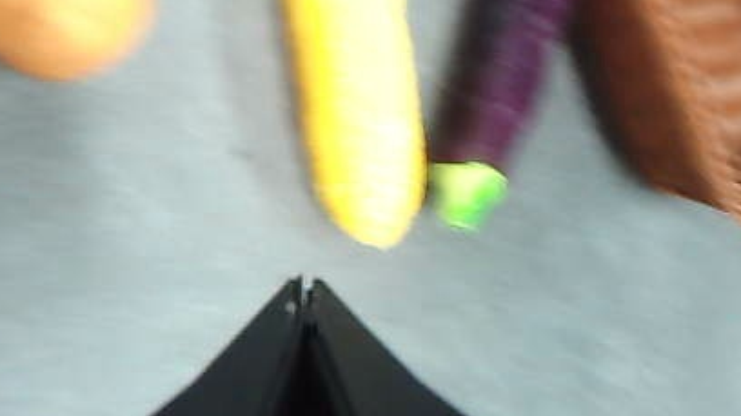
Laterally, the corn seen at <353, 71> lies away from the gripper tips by 18 mm to the right.
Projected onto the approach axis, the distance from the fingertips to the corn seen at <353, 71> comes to 174 mm.
